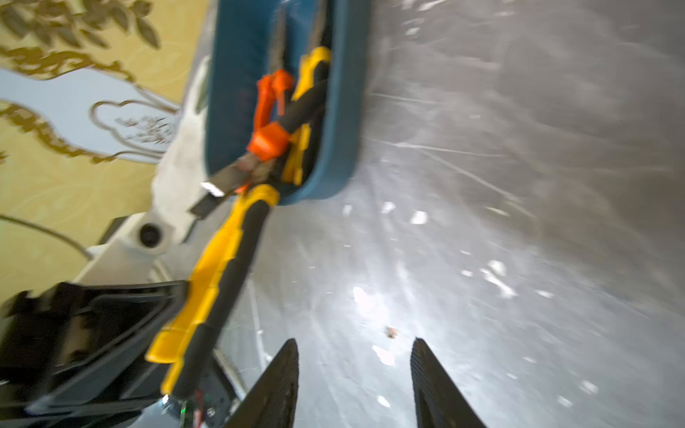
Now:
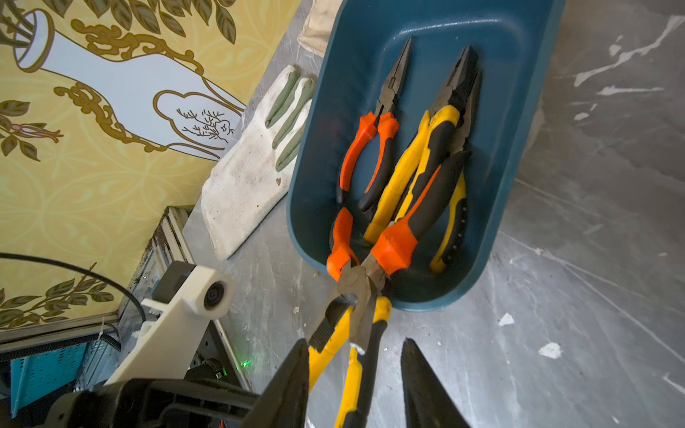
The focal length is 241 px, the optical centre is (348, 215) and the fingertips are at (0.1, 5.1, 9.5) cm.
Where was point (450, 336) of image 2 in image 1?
[352, 236]
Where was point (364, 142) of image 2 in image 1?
[269, 102]
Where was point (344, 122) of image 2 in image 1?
[252, 89]
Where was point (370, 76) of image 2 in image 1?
[265, 46]
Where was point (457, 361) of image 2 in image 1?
[359, 255]
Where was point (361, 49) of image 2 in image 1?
[249, 22]
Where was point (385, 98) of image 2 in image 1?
[274, 58]
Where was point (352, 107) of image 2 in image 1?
[253, 73]
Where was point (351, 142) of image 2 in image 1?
[257, 102]
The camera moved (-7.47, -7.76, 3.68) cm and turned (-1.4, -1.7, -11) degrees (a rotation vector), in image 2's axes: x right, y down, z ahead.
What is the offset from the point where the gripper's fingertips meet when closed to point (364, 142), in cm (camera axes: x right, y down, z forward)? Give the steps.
Match in image 1: (269, 102)
Lens distortion: small
Without the rotation = (269, 102) rotated by (1.4, 1.7, 11) degrees = (299, 83)
Shift in x = 299 - 364 = -65 px
Pixels from centre = 299 - 348 = -49 px
Depth = (focal length · move right - pixels from centre · move ahead) / shift = (241 · (-7.47) - (-49) · 3.68) / (-65) = (-1800.27 - (-180.32)) / (-65) = -1619.95 / (-65) = 24.9 cm
Right of the camera ≈ 1.6 cm
Down from the camera ≈ -7.0 cm
Offset = (right, down, depth) - fingertips = (1.6, -7.0, 24.9) - (0.1, 5.1, 9.5) = (1.5, -12.1, 15.4) cm
Between the fingers? no
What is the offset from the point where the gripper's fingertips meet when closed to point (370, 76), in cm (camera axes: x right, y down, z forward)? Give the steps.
Match in image 1: (265, 46)
Lens distortion: small
Without the rotation = (265, 46) rotated by (1.4, 1.7, 11) degrees = (306, 26)
Shift in x = 306 - 370 = -64 px
Pixels from centre = 306 - 348 = -42 px
Depth = (focal length · move right - pixels from centre · move ahead) / shift = (241 · (-7.47) - (-42) · 3.68) / (-64) = (-1800.27 - (-154.56)) / (-64) = -1645.71 / (-64) = 25.7 cm
Right of the camera ≈ 2.3 cm
Down from the camera ≈ -13.8 cm
Offset = (right, down, depth) - fingertips = (2.3, -13.8, 25.7) - (0.1, 5.1, 9.5) = (2.2, -18.9, 16.2) cm
Between the fingers? no
